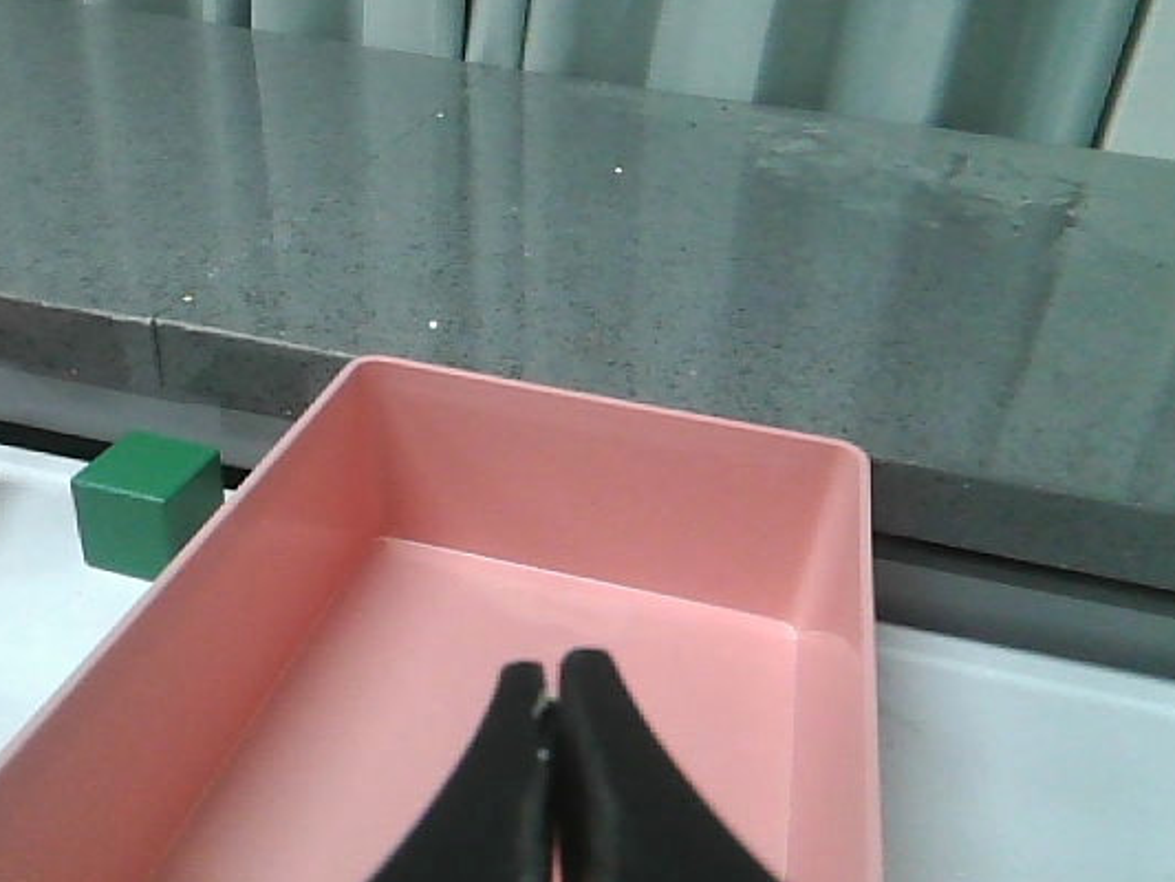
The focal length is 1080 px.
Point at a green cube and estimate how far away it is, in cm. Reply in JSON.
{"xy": [146, 495], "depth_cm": 49.6}
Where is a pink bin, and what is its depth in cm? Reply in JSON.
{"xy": [446, 523], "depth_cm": 54.3}
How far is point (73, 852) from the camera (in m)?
0.331
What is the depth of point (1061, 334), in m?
0.633
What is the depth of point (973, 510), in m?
0.491
